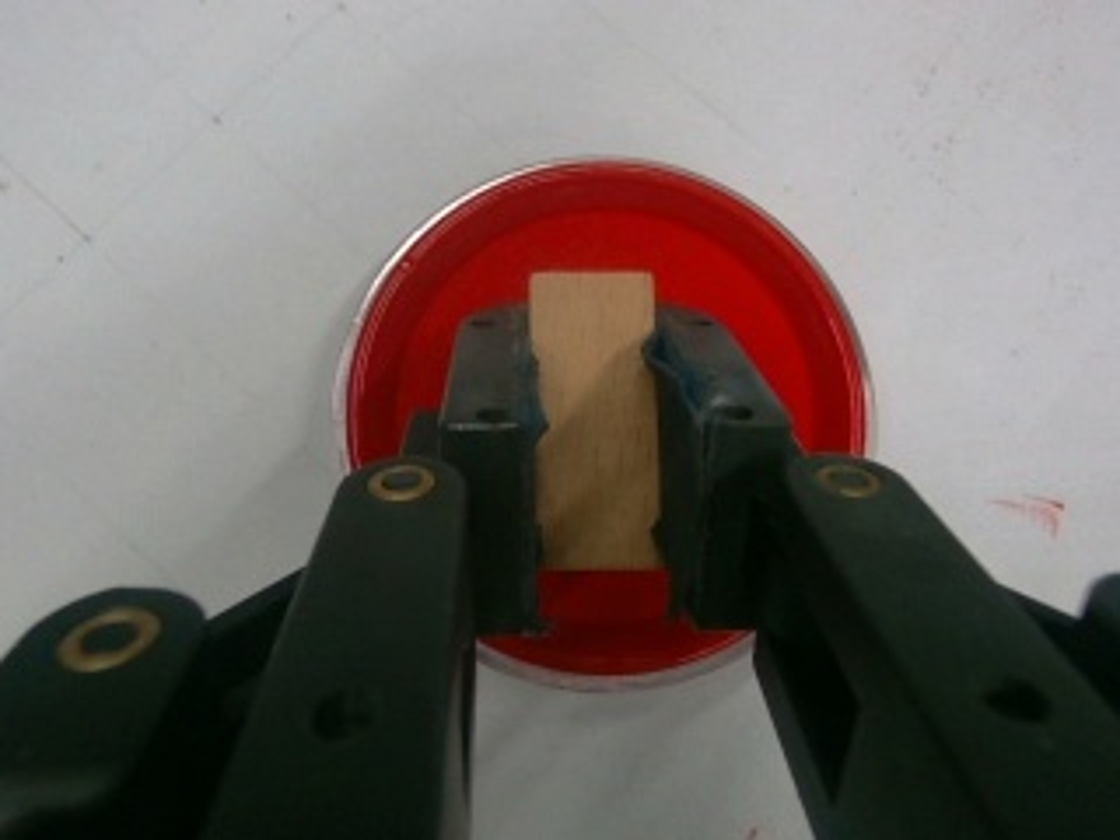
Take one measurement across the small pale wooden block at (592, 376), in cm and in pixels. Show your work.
True size ≈ 3.8 cm
Endpoints: (590, 273), (598, 567)
Size in the image = sqrt((598 - 590)^2 + (567 - 273)^2) = 294 px
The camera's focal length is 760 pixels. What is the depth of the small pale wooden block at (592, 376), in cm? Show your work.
Depth = focal length * true size / size in the image = 760 * 3.8 / 294 = 9.8 cm
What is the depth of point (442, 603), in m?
0.061
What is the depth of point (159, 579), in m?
0.119
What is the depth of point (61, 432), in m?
0.122
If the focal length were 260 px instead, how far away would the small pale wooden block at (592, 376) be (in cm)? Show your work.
Depth = focal length * true size / size in the image = 260 * 3.8 / 294 = 3.4 cm
